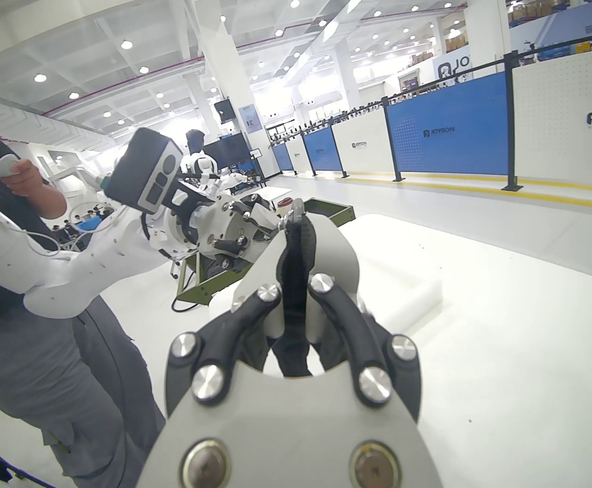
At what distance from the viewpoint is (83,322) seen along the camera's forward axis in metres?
0.710

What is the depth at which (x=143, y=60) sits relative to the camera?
6.470m

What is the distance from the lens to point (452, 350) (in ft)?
0.980

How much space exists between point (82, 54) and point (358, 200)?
8.061 m

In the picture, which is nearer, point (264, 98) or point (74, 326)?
point (74, 326)

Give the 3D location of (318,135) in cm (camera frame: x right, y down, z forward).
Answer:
(47.2, -196.3, 432.8)

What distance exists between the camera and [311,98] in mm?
7668

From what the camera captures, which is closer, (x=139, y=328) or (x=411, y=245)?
(x=411, y=245)

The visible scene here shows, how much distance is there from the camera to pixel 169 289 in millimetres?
2774

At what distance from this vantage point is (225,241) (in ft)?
0.896

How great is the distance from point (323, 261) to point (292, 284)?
0.97 inches

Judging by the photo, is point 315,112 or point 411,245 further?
point 315,112

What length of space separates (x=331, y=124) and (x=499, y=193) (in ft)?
8.884

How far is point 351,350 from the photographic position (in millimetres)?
66

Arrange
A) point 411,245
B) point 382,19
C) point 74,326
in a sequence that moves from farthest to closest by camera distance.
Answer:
point 382,19, point 74,326, point 411,245

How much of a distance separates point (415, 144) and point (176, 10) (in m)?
7.059

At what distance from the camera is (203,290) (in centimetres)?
73.9

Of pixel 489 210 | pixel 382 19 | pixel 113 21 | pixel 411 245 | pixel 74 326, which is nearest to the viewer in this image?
pixel 411 245

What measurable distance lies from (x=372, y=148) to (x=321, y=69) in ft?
20.165

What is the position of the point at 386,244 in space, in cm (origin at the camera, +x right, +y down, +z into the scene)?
(24.0, 2.3, 57.4)

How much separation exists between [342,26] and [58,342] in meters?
9.931

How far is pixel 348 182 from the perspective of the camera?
163.65 inches

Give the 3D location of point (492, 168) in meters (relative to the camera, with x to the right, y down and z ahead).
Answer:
(1.986, -0.670, 2.121)
